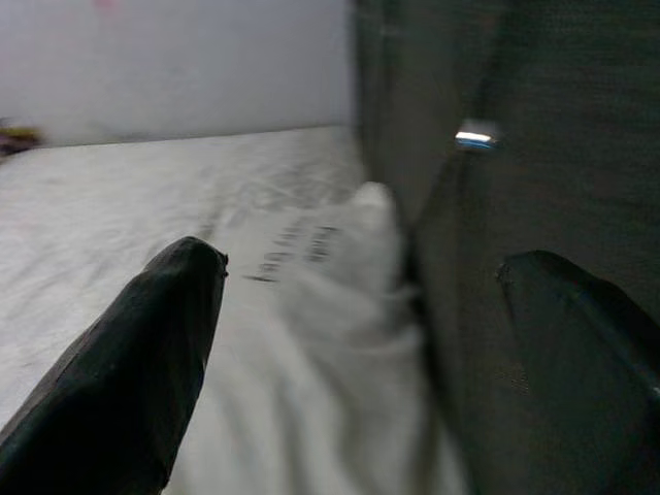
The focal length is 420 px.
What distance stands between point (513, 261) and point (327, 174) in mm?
910

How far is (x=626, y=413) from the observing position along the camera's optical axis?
62mm

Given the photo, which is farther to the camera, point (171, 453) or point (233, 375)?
point (233, 375)

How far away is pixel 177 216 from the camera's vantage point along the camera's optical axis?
35.34 inches

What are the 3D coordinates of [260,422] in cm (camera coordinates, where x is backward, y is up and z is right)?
(-27.3, -11.6, -4.6)

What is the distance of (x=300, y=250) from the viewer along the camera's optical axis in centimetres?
45.2

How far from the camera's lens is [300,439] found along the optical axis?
0.261 metres

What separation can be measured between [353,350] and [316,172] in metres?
0.730

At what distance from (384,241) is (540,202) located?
330mm

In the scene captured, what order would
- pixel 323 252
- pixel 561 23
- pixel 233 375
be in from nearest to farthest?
1. pixel 561 23
2. pixel 233 375
3. pixel 323 252

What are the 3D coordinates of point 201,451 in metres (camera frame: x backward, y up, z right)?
(-0.263, -0.131, -0.081)

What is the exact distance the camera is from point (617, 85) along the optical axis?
0.108 meters

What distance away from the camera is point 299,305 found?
1.197 feet

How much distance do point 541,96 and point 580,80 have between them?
0.021 metres

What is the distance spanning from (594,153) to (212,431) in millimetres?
262

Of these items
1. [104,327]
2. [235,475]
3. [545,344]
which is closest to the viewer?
[104,327]

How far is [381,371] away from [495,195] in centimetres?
18.1

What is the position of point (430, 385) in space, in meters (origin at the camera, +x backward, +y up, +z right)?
(-0.331, -0.112, 0.079)

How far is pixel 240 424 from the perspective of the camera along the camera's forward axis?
0.897 feet

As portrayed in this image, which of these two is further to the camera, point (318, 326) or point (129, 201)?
point (129, 201)

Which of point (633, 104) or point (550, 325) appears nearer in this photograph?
point (550, 325)

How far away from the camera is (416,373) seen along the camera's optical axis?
1.076 ft

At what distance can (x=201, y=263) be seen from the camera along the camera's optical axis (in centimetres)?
8.7
